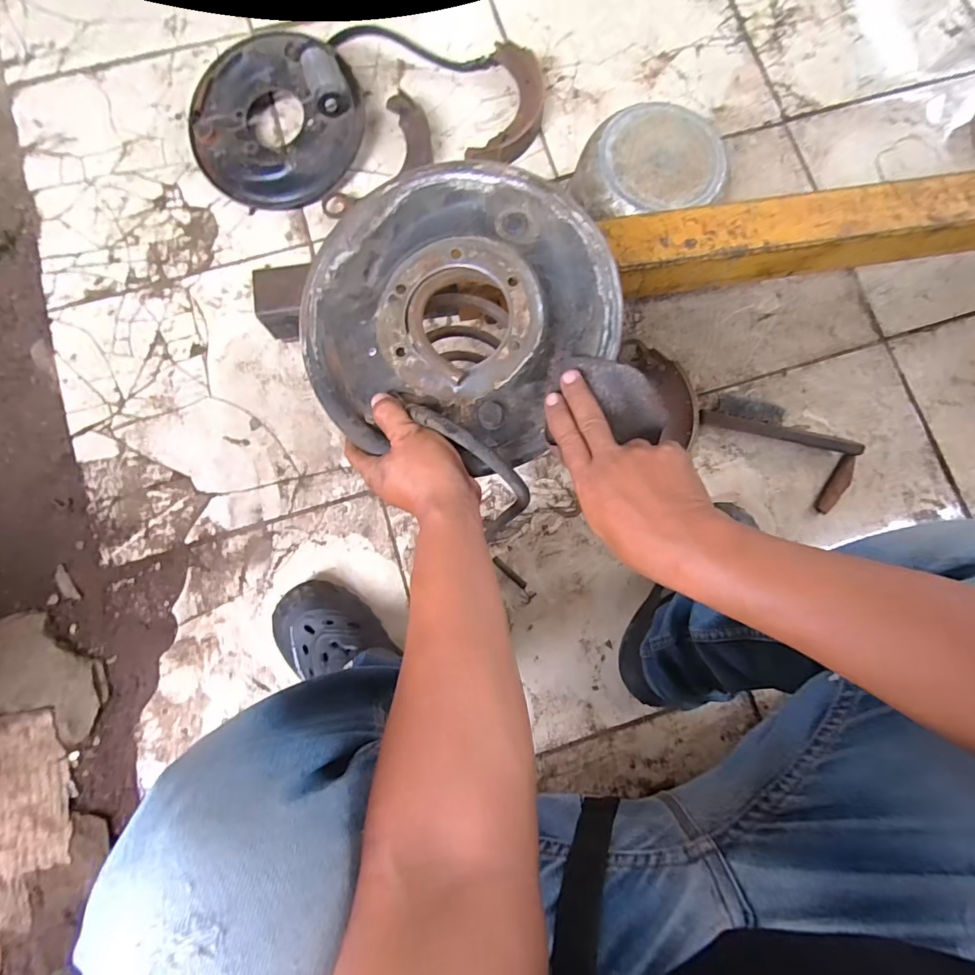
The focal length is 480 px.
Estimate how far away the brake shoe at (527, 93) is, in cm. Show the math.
Edges: (527, 49), (497, 162)
Real size parallel to the image plane ≈ 18.7 cm
Size in pixels = √((527 - 497)² + (162 - 49)²) = 117 px
Distance = focal length × real size / size in pixels = 480 × 18.7 / 117 = 76.7 cm
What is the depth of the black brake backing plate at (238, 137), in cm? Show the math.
Edges: (276, 30), (276, 211)
Real size parallel to the image plane ≈ 27.5 cm
Size in pixels = 211 - 30 = 181 px
Distance = focal length × real size / size in pixels = 480 × 27.5 / 181 = 72.9 cm
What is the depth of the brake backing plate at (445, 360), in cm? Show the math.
Edges: (298, 313), (624, 313)
Real size parallel to the image plane ≈ 27.2 cm
Size in pixels = 624 - 298 = 326 px
Distance = focal length × real size / size in pixels = 480 × 27.2 / 326 = 40.0 cm
